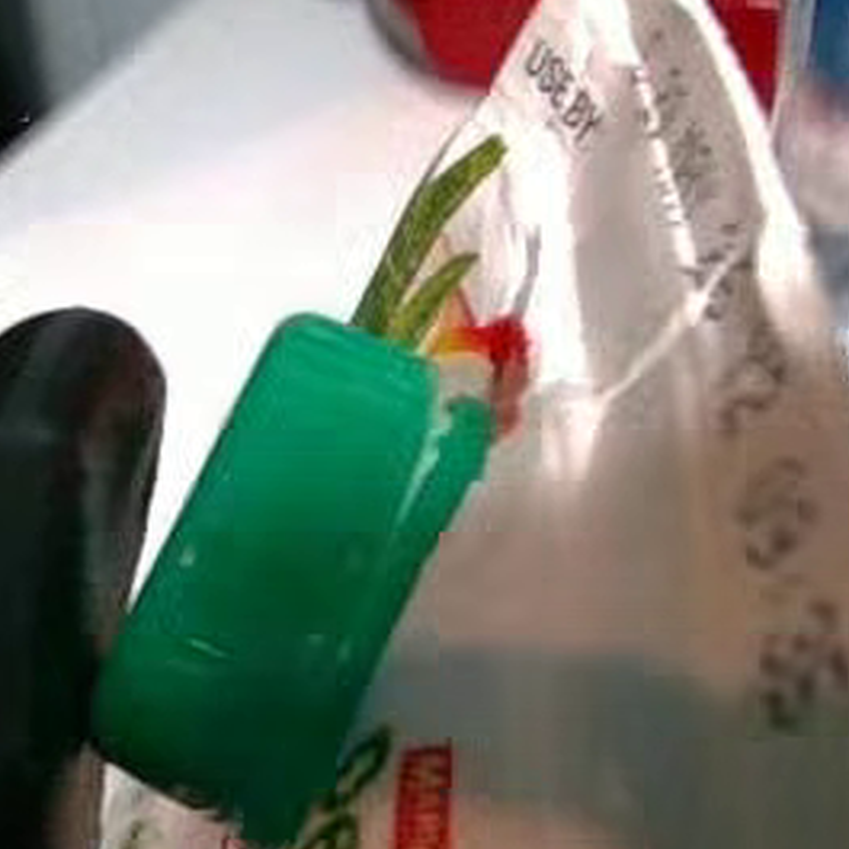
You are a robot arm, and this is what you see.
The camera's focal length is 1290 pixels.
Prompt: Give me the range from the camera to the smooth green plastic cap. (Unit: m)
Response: 0.078 m

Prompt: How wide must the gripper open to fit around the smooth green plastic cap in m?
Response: 0.015 m

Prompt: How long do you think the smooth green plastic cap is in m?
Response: 0.032 m

